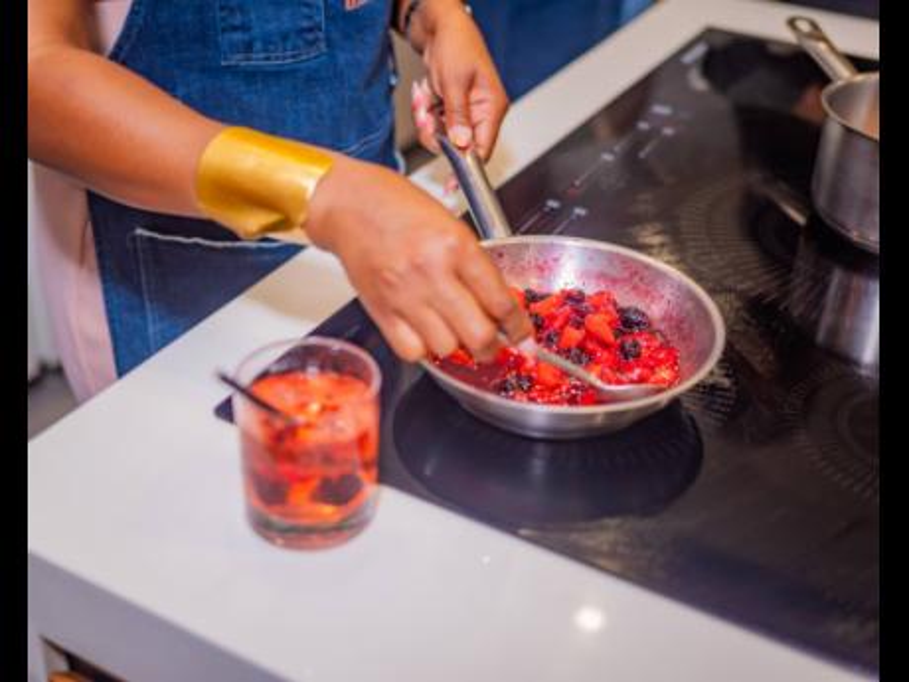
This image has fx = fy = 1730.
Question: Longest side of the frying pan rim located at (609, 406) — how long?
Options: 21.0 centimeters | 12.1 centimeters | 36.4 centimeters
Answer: 21.0 centimeters

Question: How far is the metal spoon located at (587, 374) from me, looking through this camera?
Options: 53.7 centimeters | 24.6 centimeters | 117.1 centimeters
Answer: 117.1 centimeters

